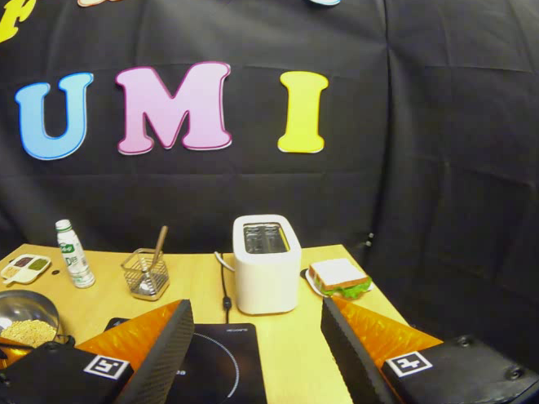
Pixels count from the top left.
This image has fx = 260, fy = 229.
Query: Width of the white toaster @ (267,250) please.
Result: About 121 millimeters across.
Query: Tell me the distance from the viewpoint to the white toaster @ (267,250).
Result: Its depth is about 487 millimeters.
Query: Looking at this photo, what's the depth of the sandwich @ (340,279)?
Result: About 524 millimeters.
Query: Could you tell me how far apart the sandwich @ (340,279) and the white toaster @ (267,250) really are?
Result: About 192 millimeters.
